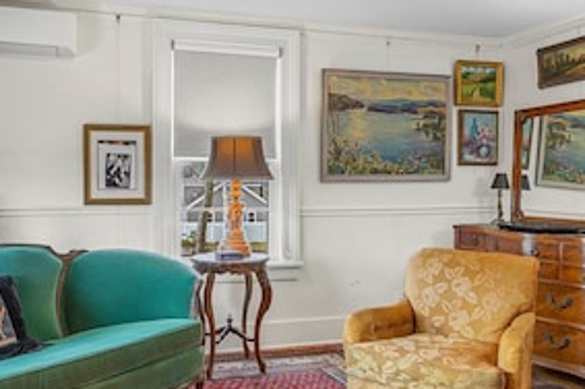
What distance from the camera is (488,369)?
9.15 feet

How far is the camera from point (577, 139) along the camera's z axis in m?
4.55

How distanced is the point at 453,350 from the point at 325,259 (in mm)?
2010

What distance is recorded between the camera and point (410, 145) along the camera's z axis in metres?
5.14

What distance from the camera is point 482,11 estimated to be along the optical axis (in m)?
4.53

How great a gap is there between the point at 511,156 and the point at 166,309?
129 inches

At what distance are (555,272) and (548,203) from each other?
3.06 feet

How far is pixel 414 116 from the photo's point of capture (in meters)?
5.16

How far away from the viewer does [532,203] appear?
499 centimetres

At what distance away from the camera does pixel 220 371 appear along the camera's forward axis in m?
4.18

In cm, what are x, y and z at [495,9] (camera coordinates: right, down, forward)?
(145, -132, 448)

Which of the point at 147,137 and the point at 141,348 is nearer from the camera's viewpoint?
the point at 141,348

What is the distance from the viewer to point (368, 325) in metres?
3.26

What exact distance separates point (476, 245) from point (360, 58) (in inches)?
68.2

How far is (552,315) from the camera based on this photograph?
4034mm

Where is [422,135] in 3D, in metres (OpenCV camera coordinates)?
(1.08, -0.49, 5.18)

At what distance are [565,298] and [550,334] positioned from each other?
0.27m

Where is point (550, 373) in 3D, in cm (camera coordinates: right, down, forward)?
(179, 124, 427)

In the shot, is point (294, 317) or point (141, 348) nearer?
point (141, 348)

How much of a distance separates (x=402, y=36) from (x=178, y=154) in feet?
6.80
